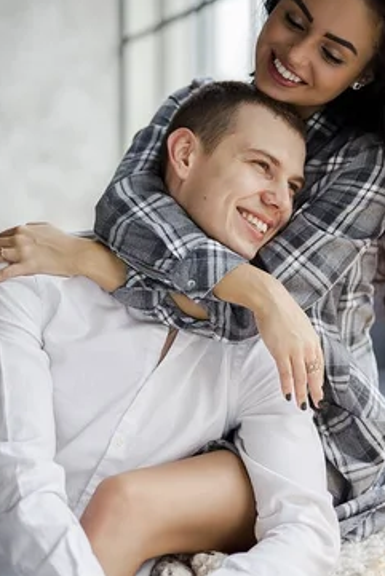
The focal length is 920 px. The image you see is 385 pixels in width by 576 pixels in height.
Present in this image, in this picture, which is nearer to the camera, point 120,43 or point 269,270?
point 269,270

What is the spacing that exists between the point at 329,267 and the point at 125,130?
277 cm

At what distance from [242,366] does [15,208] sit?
2617mm

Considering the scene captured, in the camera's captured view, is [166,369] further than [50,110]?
No

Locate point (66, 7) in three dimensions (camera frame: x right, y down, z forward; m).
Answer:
(-0.55, -1.22, 4.08)

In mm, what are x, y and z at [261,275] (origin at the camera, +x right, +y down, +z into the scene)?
(104, -19, 1394)

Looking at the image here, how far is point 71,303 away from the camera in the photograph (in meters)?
1.50

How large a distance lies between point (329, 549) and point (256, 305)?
377 mm

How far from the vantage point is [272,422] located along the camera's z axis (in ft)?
4.78

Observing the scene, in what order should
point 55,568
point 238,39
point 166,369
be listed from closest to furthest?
point 55,568, point 166,369, point 238,39

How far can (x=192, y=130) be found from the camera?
1604 mm

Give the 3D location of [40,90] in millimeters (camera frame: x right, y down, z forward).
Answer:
(-654, -855, 4053)

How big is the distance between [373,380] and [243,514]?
0.40 m

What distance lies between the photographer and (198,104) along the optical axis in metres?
1.64

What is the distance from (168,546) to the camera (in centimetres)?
140

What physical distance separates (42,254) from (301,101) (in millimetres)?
529

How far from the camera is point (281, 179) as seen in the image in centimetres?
153

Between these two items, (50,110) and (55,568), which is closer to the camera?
(55,568)

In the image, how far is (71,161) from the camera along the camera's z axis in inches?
160

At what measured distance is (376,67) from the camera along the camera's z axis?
1.65m

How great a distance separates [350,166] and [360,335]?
1.03 feet

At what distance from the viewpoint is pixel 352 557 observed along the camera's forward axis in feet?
4.73

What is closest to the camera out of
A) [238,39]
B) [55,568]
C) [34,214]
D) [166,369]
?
[55,568]
